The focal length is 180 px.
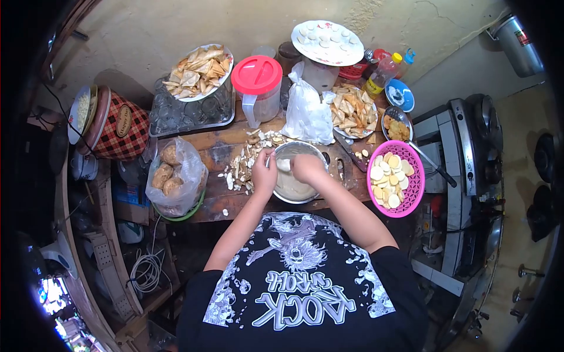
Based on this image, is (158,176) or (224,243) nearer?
(224,243)

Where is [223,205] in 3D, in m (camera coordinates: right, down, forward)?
(-0.227, 0.098, 0.590)

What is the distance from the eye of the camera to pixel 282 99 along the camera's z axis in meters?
0.598

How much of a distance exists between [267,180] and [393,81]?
26.57 inches

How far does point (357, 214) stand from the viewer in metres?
0.361

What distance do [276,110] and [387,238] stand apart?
51.0 centimetres

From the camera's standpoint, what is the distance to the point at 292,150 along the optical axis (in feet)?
1.872

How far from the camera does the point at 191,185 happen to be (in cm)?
43.2

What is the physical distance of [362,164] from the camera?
2.017 ft

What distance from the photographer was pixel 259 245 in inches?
11.35

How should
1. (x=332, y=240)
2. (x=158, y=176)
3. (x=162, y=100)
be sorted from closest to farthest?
1. (x=332, y=240)
2. (x=158, y=176)
3. (x=162, y=100)

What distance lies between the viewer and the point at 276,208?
2.067 feet

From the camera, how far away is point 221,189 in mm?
595

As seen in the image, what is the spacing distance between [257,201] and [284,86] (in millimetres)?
406

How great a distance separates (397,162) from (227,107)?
0.674 metres

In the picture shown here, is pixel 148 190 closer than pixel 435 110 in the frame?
Yes

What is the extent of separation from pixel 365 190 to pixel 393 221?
46.58 inches

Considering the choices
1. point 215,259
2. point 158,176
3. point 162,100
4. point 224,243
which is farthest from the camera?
point 162,100

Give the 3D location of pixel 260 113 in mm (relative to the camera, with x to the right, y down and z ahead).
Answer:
(-94, -210, 565)

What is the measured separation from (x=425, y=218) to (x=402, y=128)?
145.3cm

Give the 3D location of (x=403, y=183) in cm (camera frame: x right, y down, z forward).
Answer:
(45.2, 2.5, 61.3)

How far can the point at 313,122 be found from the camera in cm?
56.7

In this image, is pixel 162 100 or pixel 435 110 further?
pixel 435 110
